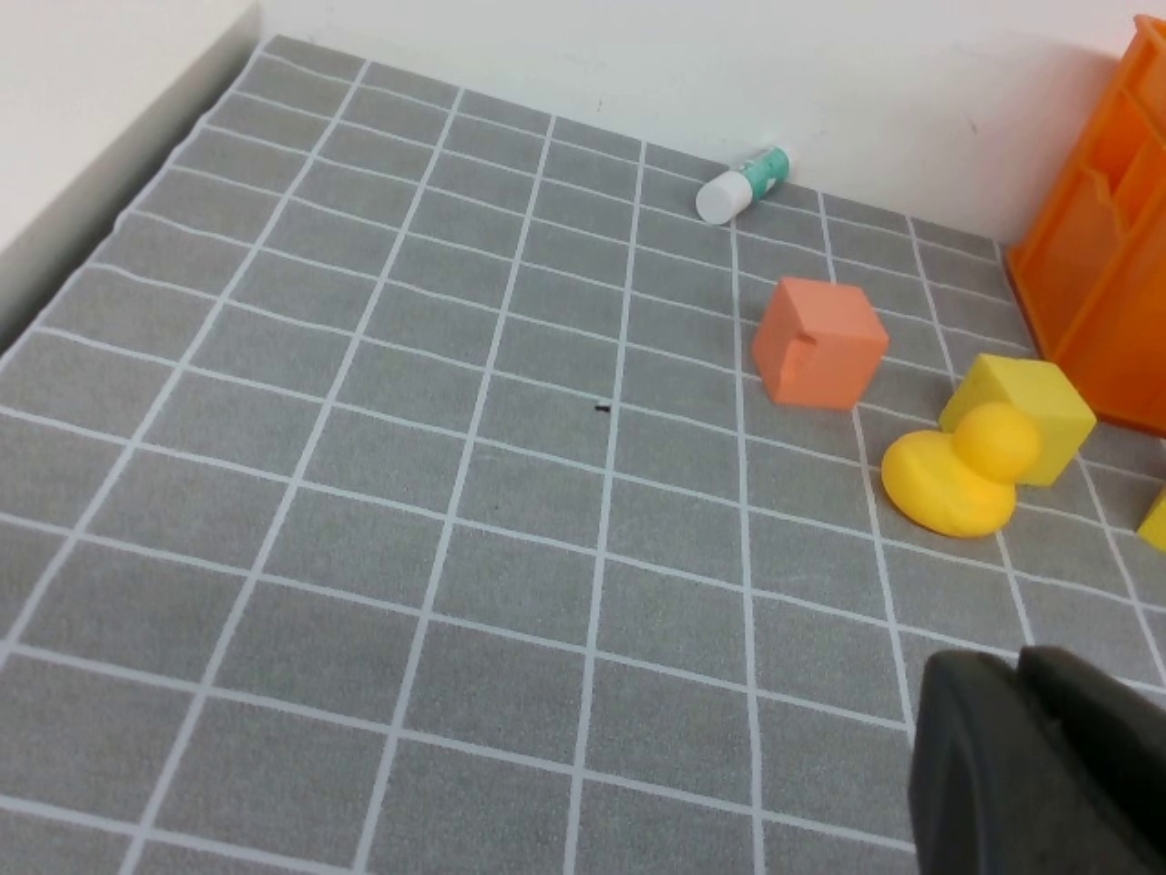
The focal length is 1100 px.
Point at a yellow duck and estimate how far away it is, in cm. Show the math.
Location: (953, 482)
Opposite edges: (951, 434), (990, 532)
Size in pixels = √((990 − 951)² + (532 − 434)²) = 105 px
True size ≈ 3.8 cm
Distance = focal length × true size / size in pixels = 1100 × 3.8 / 105 = 39.8 cm
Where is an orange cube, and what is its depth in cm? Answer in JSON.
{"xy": [820, 345], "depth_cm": 43.2}
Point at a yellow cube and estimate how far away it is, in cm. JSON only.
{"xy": [1033, 387], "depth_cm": 41.5}
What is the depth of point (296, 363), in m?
0.398
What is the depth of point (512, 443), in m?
0.393
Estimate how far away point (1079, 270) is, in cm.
51.7
